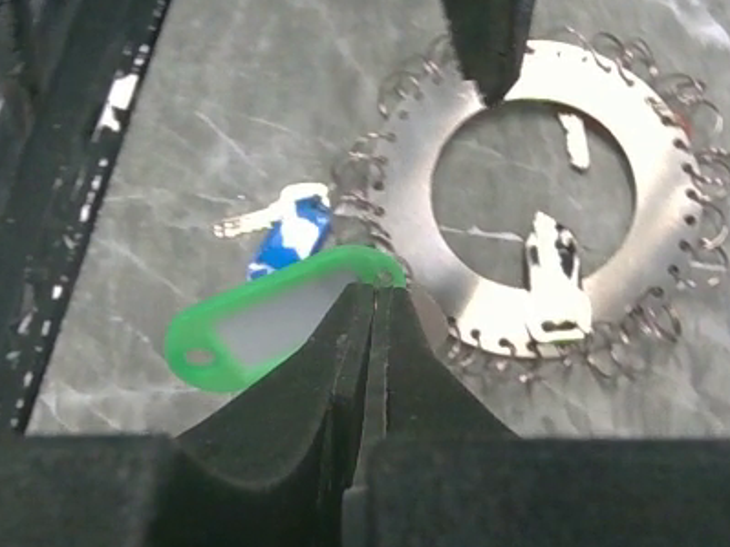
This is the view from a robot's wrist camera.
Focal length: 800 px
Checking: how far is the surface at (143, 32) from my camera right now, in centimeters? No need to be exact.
Approx. 39 cm.

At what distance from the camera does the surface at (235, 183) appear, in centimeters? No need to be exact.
Approx. 36 cm.

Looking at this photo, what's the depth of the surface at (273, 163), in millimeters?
Approx. 361 mm.

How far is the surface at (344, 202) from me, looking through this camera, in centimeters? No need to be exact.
Approx. 35 cm.

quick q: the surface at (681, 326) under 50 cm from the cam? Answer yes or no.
Yes.

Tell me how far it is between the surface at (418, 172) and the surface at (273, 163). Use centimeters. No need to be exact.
Approx. 7 cm.

